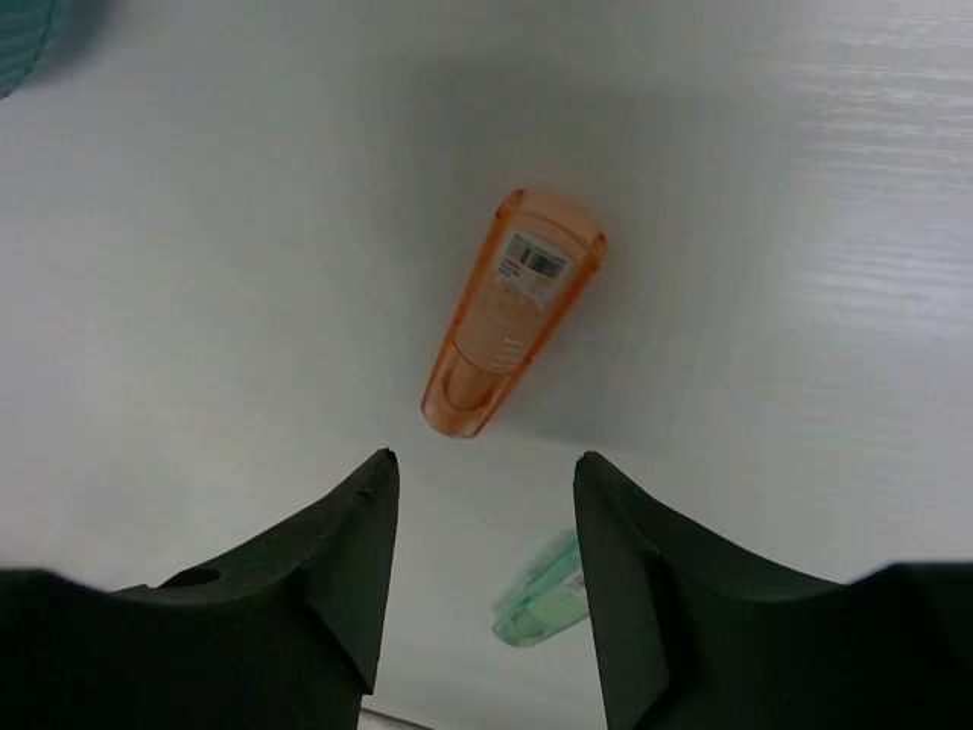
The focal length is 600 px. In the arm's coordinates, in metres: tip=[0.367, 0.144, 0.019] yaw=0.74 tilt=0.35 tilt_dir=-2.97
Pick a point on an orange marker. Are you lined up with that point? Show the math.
Orange marker: at (514, 314)
Going straight down, the gripper lands at: (515, 391)
Gap right in the image ≈ 0.000 m
Gap up in the image ≈ 0.028 m
Image right, in the arm's axes = (cos(yaw), sin(yaw)) = (cos(0.74), sin(0.74)) = (0.738, 0.674)
Image up, in the arm's axes = (-sin(yaw), cos(yaw)) = (-0.674, 0.738)
Move = gap right × image right + gap up × image up = 0.000 × (0.738, 0.674) + 0.028 × (-0.674, 0.738) = (-0.019, 0.021) m
New position = tip + move = (0.367, 0.144) + (-0.019, 0.021) = (0.348, 0.165) m
Length of the move = √((-0.019)² + 0.021²) = 0.028 m
Lined up (within 0.02 m)? 0.028 ≥ 0.02, so no
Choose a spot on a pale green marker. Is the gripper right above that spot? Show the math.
Pale green marker: at (546, 596)
Going straight down, the gripper lands at: (515, 391)
Gap right in the image ≈ 0.014 m
Gap up in the image ≈ -0.099 m
Image right, in the arm's axes = (cos(yaw), sin(yaw)) = (cos(0.74), sin(0.74)) = (0.738, 0.674)
Image up, in the arm's axes = (-sin(yaw), cos(yaw)) = (-0.674, 0.738)
Move = gap right × image right + gap up × image up = 0.014 × (0.738, 0.674) + (-0.099) × (-0.674, 0.738) = (0.077, -0.064) m
New position = tip + move = (0.367, 0.144) + (0.077, -0.064) = (0.444, 0.080) m
Length of the move = √(0.077² + (-0.064)²) = 0.100 m
Lined up (within 0.02 m)? 0.100 ≥ 0.02, so no
